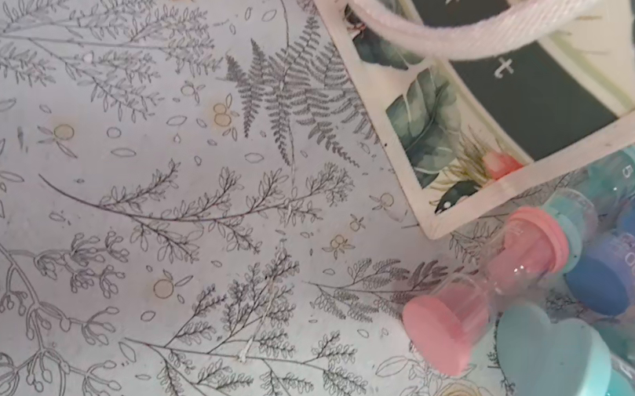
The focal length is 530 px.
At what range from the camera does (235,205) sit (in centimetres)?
29.6

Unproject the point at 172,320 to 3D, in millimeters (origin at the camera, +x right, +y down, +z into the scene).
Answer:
(-69, 56, 272)

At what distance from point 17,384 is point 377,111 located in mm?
227

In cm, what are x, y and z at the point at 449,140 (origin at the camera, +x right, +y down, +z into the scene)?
(8.3, -3.3, 31.9)

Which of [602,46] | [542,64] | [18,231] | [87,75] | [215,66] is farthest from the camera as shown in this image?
[215,66]

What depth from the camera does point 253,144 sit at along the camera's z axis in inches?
12.15

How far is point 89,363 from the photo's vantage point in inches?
10.15

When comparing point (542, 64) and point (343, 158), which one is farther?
point (343, 158)

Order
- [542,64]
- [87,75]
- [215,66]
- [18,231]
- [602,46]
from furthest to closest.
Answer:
[215,66]
[87,75]
[18,231]
[542,64]
[602,46]

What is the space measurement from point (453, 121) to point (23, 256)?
0.228 metres

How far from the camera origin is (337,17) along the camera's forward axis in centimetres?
34.9

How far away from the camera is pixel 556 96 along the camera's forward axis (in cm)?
22.8

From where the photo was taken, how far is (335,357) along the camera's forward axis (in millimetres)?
285

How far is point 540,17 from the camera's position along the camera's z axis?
0.560 ft

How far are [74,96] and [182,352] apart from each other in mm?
135

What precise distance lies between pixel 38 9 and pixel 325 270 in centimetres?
20.1

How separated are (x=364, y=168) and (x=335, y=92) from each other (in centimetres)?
5.0

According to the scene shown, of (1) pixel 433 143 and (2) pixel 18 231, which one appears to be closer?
(2) pixel 18 231

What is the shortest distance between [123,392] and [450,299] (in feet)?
0.528

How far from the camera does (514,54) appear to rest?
0.231 m

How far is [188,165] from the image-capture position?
29.6 cm

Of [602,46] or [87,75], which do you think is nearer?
[602,46]

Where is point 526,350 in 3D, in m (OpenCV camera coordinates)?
(0.117, 0.080, 0.282)
